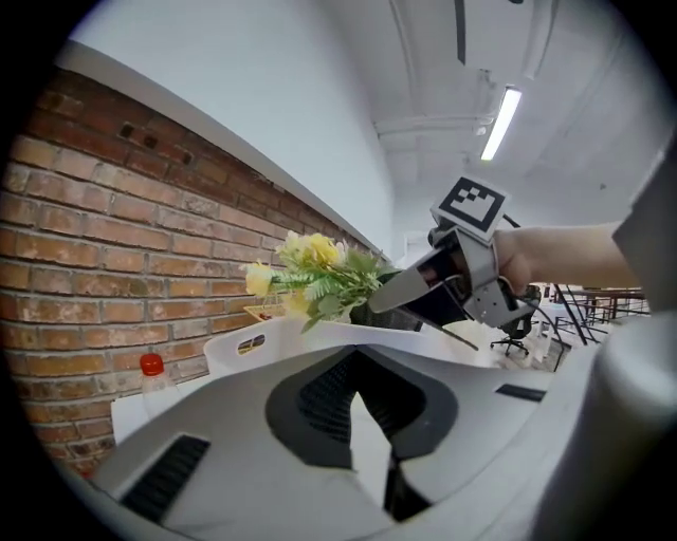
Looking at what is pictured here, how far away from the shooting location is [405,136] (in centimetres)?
175.4

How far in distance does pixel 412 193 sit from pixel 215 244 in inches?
127.73

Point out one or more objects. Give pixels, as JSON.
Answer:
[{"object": "flowers", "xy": [317, 271]}]

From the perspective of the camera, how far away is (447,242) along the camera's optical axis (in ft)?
0.440

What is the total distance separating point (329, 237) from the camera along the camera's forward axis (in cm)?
101.7

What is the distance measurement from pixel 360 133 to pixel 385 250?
146.6 cm

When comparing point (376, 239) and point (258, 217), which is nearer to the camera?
point (258, 217)

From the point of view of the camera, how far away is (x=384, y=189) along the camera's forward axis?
1921 millimetres

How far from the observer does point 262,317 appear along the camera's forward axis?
455 mm

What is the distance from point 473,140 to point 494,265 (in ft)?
8.752

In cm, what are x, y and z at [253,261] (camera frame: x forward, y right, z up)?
(52.3, -34.5, 1.6)

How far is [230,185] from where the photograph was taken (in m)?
0.407

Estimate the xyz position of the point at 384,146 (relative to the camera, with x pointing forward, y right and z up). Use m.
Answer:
(1.997, 0.518, 1.770)

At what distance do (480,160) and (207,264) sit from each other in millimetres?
3327

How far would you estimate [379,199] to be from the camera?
5.486 feet

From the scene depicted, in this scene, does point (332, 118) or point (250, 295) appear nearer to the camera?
point (250, 295)

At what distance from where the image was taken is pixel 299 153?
19.50 inches
